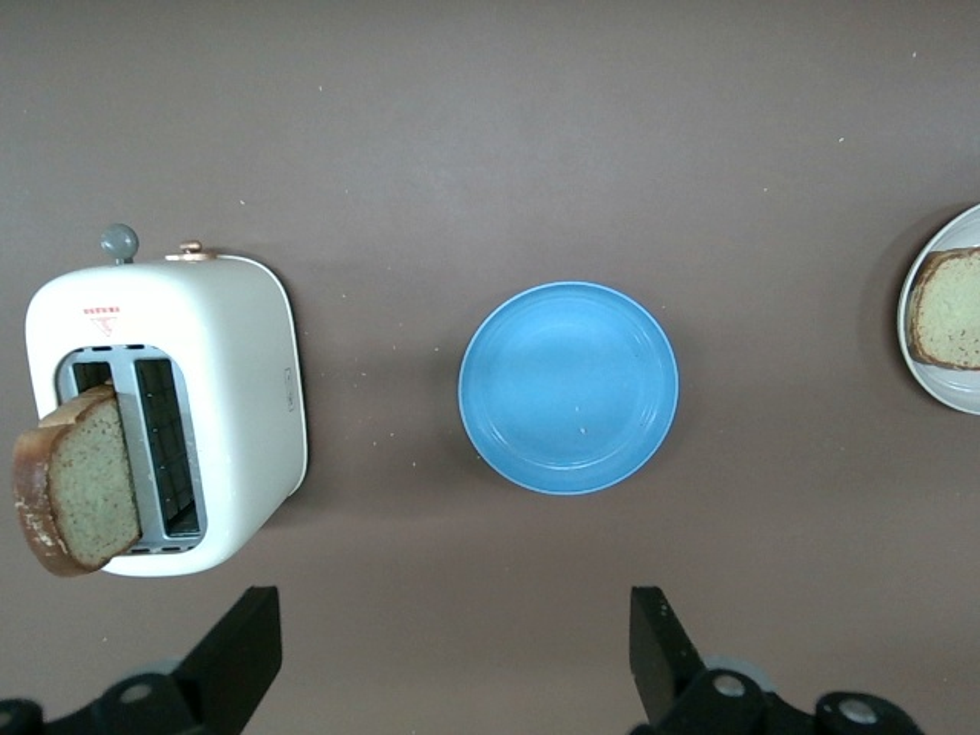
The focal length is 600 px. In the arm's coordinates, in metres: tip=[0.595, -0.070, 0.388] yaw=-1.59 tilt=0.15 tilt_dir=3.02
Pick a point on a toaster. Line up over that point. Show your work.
Toaster: pixel (231, 385)
Going straight down, the gripper lands at: (489, 342)
Error right in the image: about -0.176 m
Error up in the image: about -0.002 m
Image right, in the arm's axes = (cos(yaw), sin(yaw)) = (cos(-1.59), sin(-1.59)) = (-0.019, -1.000)
Image up, in the arm's axes = (-sin(yaw), cos(yaw)) = (1.000, -0.019)
Move = error right * image right + error up * image up = -0.176 * (-0.019, -1.000) + (-0.002) * (1.000, -0.019) = (0.001, 0.176) m
Goal = tip + move = (0.595, -0.070) + (0.001, 0.176) = (0.596, 0.106) m
Length of the move = sqrt(0.001^2 + 0.176^2) = 0.176 m
Lined up before the move (within 0.02 m)? 0.176 >= 0.02, so no
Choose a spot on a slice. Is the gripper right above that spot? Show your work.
Slice: pixel (77, 483)
Going straight down, the gripper lands at: (489, 342)
Error right in the image: about -0.250 m
Error up in the image: about -0.047 m
Image right, in the arm's axes = (cos(yaw), sin(yaw)) = (cos(-1.59), sin(-1.59)) = (-0.019, -1.000)
Image up, in the arm's axes = (-sin(yaw), cos(yaw)) = (1.000, -0.019)
Move = error right * image right + error up * image up = -0.250 * (-0.019, -1.000) + (-0.047) * (1.000, -0.019) = (-0.042, 0.251) m
Goal = tip + move = (0.595, -0.070) + (-0.042, 0.251) = (0.553, 0.181) m
Length of the move = sqrt((-0.042)^2 + 0.251^2) = 0.254 m
Lined up (within 0.02 m)? 0.254 >= 0.02, so no
